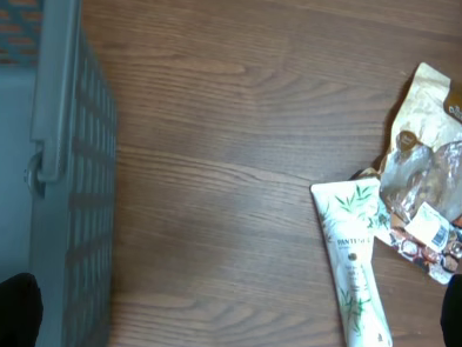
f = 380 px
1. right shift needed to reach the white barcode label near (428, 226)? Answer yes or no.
Yes
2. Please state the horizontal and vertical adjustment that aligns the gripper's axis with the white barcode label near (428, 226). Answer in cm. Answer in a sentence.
The sideways and vertical offset from the gripper's axis to the white barcode label near (428, 226) is 22.1 cm to the right and 18.7 cm down.
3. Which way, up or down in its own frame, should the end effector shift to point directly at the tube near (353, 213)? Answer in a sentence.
In the tool frame, the vertical direction toward the tube near (353, 213) is down.
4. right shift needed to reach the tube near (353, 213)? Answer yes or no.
Yes
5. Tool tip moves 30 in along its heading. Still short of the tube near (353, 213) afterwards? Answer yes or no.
No
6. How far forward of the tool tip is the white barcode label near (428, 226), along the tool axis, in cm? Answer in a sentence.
The forward distance from the fingertips along the gripper's axis to the white barcode label near (428, 226) is 28.7 cm.
